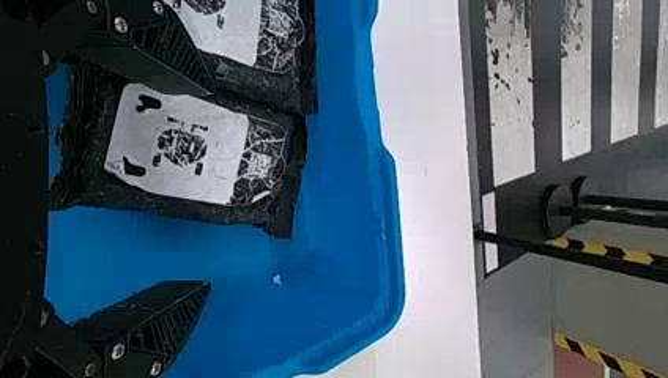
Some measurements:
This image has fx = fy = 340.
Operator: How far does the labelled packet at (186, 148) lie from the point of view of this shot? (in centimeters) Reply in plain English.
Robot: In camera coordinates, the labelled packet at (186, 148) has a depth of 18.3 cm.
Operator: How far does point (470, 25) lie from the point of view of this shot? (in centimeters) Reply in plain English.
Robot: In camera coordinates, point (470, 25) has a depth of 151.4 cm.
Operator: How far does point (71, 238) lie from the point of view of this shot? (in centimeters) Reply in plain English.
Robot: In camera coordinates, point (71, 238) has a depth of 19.0 cm.
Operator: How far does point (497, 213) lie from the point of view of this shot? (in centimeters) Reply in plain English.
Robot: In camera coordinates, point (497, 213) has a depth of 175.2 cm.
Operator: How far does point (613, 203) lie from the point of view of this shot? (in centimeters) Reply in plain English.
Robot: In camera coordinates, point (613, 203) has a depth of 207.3 cm.
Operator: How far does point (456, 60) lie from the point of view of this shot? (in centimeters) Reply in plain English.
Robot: In camera coordinates, point (456, 60) has a depth of 35.0 cm.
